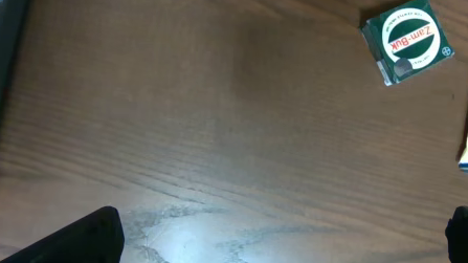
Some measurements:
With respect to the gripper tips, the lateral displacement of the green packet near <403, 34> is 4.3 in to the right.
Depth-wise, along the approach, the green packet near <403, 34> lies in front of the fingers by 9.2 in.
